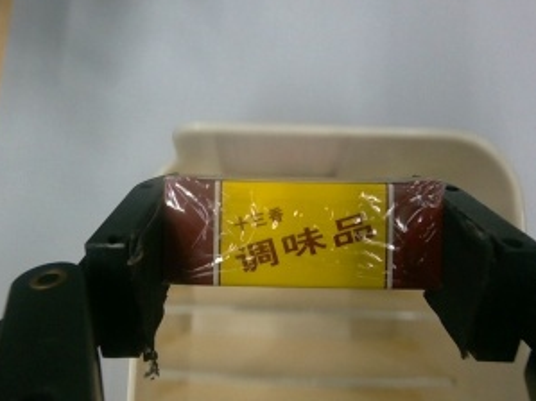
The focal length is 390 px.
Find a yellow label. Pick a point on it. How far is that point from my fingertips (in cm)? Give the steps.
Where the fingertips would meet: at (284, 208), depth ≈ 11.2 cm
Yellow label: at (303, 230), depth ≈ 6.9 cm
Ahead = object depth - fingertip depth = 6.9 - 11.2 = -4.3 cm
Right of the fingertips ≈ 0.0 cm
Down from the fingertips ≈ 0.1 cm
Straight-line distance = √(ahead² + right² + down²) = √((-4.3)² + 0.0² + 0.1²) = 4.3 cm
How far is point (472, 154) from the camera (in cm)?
13.8
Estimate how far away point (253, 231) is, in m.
0.07
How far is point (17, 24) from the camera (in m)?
0.24
